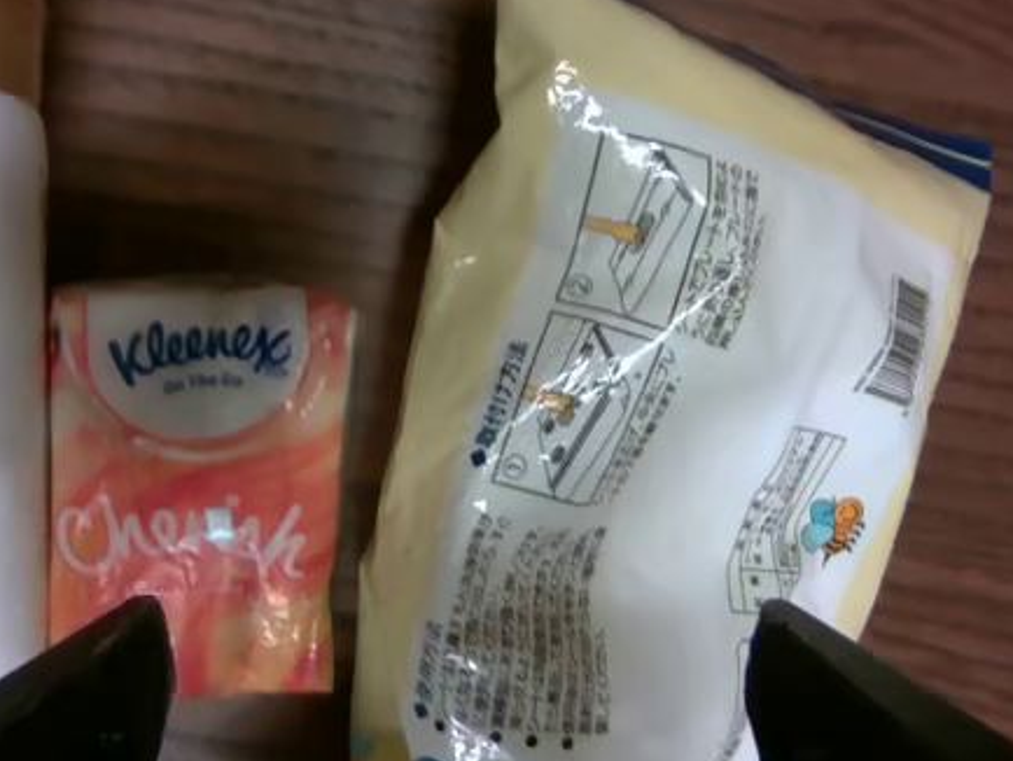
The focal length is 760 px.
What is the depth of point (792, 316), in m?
0.137
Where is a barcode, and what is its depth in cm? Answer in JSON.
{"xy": [902, 334], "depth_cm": 15.2}
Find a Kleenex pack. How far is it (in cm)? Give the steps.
Pixel: (201, 484)
Edge pixels: (193, 696), (205, 285)
Span in pixels = √((205 - 193)² + (696 - 285)²) = 411 px
Physical span ≈ 7.4 cm
Distance = focal length · physical span / span in pixels = 760 · 7.4 / 411 = 13.7 cm
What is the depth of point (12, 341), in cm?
11.8
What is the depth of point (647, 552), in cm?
13.8
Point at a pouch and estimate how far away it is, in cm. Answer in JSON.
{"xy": [696, 412], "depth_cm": 13.3}
